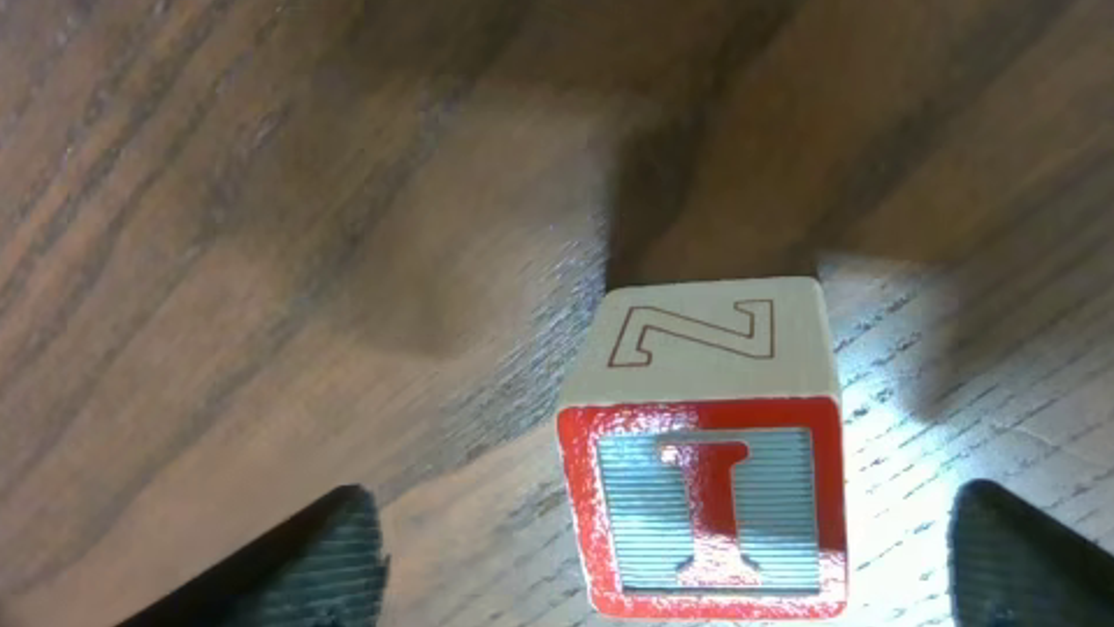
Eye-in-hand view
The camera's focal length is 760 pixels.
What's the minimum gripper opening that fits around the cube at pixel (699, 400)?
2.9 centimeters
